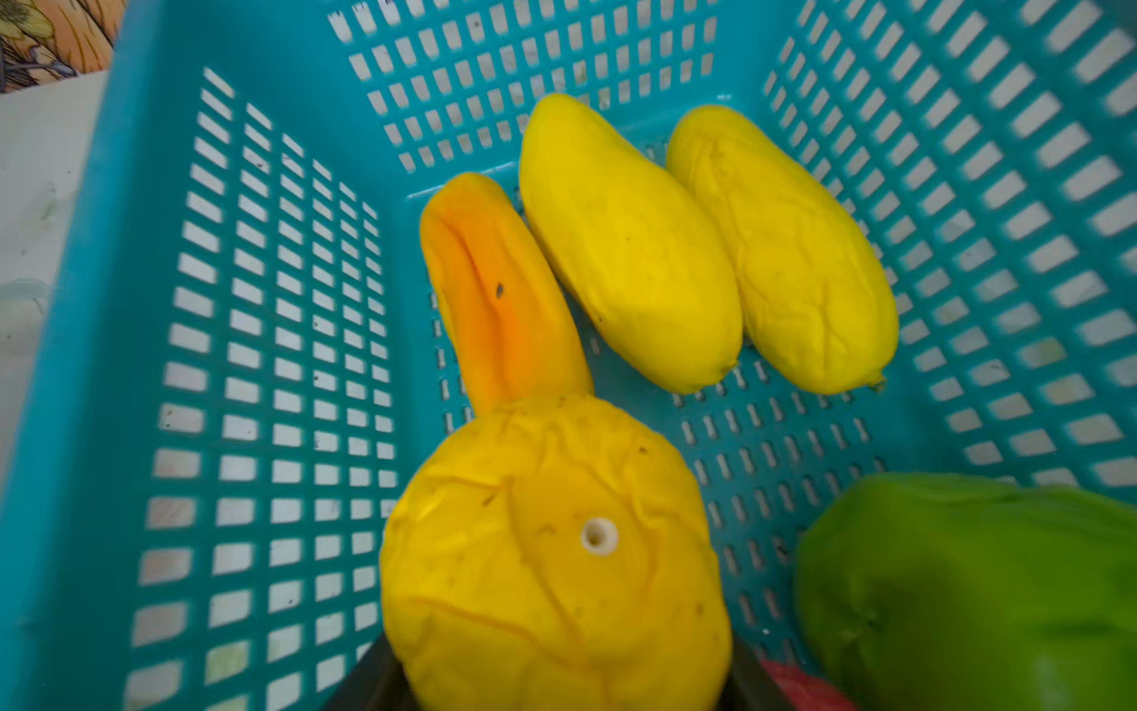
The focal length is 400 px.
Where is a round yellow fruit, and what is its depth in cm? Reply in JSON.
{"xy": [551, 564], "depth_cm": 6.0}
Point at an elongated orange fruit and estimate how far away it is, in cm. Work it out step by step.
Pixel: (511, 329)
Opposite edges: (440, 313), (552, 275)
Span in the image = sqrt((552 - 440)^2 + (313 - 275)^2) = 118 px
True span: about 4.3 cm
Depth = focal length * true span / span in the image = 400 * 4.3 / 118 = 14.6 cm
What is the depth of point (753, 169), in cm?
13.8
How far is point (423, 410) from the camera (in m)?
0.18
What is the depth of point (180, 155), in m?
0.12
